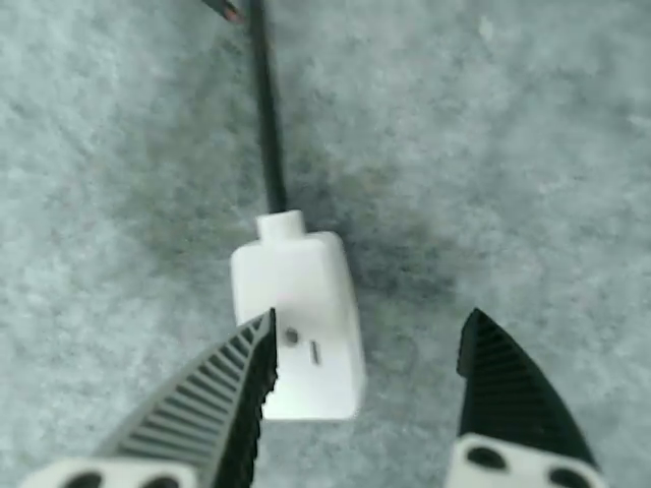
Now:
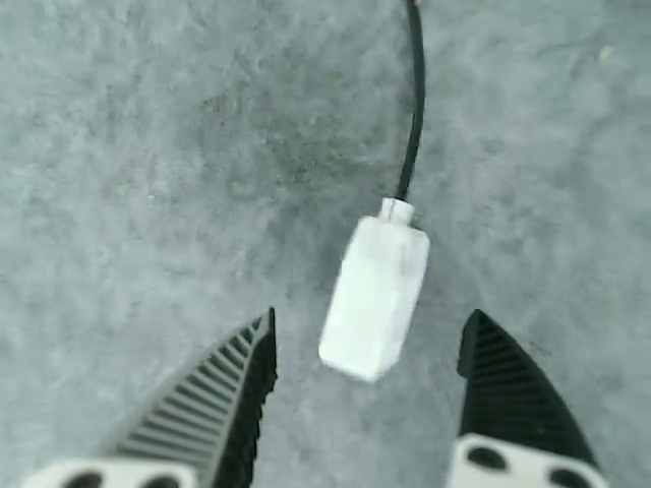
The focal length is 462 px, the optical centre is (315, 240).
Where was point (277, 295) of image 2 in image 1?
hidden
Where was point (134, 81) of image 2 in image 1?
out of view
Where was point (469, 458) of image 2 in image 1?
on the gripper
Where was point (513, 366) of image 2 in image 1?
on the gripper
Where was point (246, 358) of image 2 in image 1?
on the gripper
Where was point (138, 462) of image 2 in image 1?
on the gripper
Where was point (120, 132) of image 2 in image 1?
out of view
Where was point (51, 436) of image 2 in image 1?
out of view
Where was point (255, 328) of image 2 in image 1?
on the gripper
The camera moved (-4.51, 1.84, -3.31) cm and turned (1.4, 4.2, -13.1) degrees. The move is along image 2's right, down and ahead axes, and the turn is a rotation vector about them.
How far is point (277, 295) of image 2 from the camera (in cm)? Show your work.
In image 1: hidden, so can't triangulate
Estimated depth ~ 16.8 cm
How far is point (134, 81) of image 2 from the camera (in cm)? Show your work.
In image 1: out of view, so can't triangulate
Estimated depth ~ 14.6 cm
